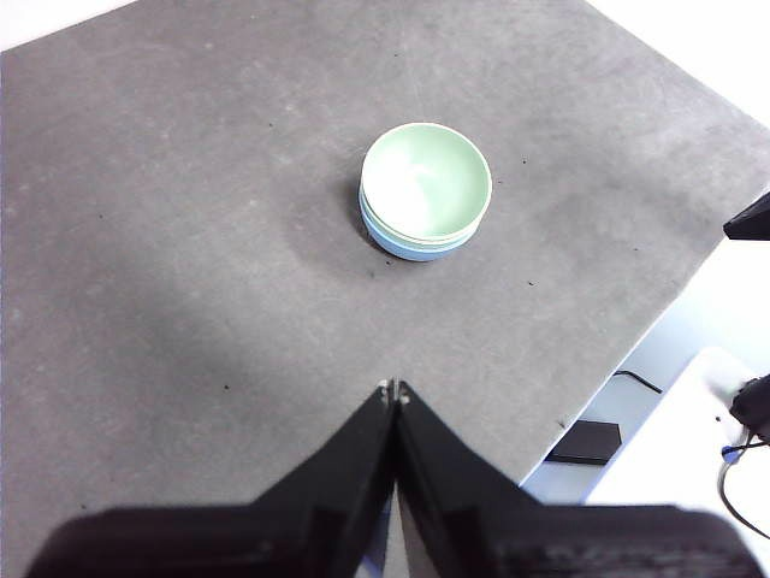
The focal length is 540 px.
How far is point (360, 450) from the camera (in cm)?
9.5
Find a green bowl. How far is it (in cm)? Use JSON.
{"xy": [426, 180], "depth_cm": 65.7}
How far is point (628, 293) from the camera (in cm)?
65.9
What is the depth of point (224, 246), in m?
0.60
